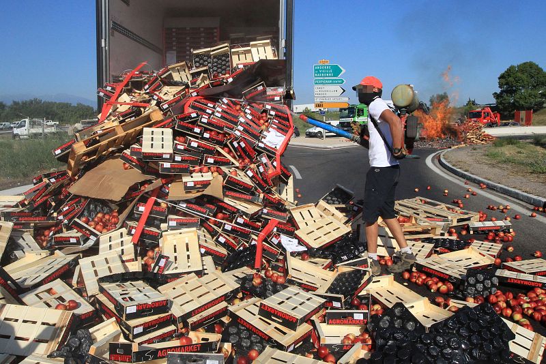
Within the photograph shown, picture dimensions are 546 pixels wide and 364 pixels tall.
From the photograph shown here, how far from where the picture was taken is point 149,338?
3.50 metres

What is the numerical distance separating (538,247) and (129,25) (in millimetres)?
9482

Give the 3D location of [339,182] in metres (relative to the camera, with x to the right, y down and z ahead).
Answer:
(1.92, 0.01, 11.96)

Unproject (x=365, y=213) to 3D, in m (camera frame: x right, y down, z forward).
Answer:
(1.20, 0.40, 5.37)

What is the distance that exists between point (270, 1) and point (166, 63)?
12.2ft

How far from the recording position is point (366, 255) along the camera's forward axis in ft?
17.8

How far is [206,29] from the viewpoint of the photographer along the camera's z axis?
1166 centimetres

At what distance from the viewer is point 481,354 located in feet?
10.7

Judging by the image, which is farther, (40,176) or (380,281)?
(40,176)

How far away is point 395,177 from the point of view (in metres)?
5.28

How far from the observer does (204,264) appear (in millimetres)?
4992

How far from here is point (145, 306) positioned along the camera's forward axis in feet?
12.0

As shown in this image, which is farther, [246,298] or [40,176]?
[40,176]

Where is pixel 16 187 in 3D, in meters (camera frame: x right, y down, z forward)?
(-6.73, 0.13, 10.91)

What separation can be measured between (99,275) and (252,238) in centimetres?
200

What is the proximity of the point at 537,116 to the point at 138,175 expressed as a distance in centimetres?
6144

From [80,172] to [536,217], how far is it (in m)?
8.34

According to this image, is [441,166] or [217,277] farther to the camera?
[441,166]

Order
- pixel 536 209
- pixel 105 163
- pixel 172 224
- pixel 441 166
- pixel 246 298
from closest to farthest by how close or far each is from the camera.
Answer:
pixel 246 298 → pixel 172 224 → pixel 105 163 → pixel 536 209 → pixel 441 166

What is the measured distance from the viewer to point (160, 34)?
1165cm

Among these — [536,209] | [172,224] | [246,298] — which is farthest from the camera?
[536,209]

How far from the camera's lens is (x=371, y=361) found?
10.4ft

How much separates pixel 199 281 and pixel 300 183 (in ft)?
24.9
